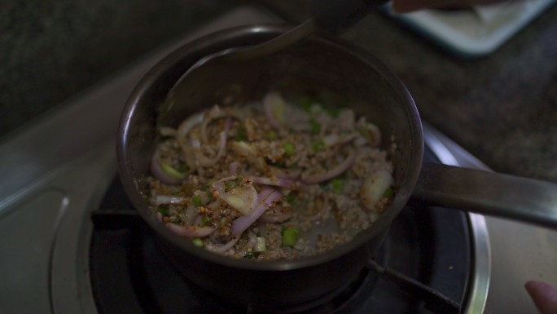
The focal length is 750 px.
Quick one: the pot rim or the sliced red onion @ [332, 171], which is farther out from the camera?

sliced red onion

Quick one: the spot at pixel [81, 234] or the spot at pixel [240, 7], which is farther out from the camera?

spot at pixel [240, 7]

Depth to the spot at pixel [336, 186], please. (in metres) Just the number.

0.45

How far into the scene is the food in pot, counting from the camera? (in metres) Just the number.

0.42

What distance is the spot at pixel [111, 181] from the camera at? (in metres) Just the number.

0.44

